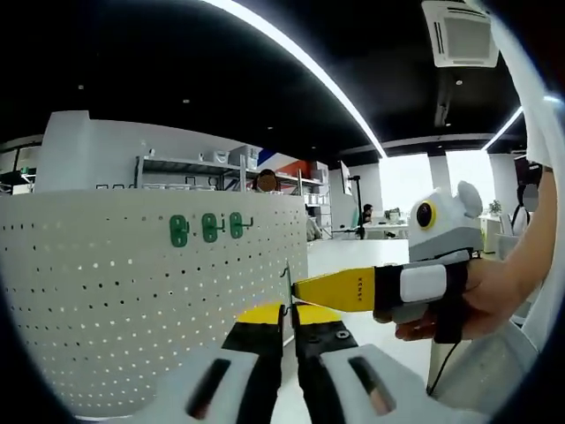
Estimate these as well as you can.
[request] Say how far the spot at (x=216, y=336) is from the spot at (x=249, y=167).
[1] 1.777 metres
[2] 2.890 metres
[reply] 2
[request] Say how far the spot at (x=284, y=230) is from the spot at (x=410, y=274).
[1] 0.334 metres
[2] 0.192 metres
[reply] 1
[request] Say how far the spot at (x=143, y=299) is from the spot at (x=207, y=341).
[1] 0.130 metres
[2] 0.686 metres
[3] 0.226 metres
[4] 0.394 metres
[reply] 1
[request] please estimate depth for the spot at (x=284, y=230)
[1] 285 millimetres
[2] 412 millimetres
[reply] 2
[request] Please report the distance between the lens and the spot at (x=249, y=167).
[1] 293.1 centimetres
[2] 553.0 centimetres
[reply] 1
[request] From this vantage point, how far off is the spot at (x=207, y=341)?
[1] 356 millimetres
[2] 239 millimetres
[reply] 2
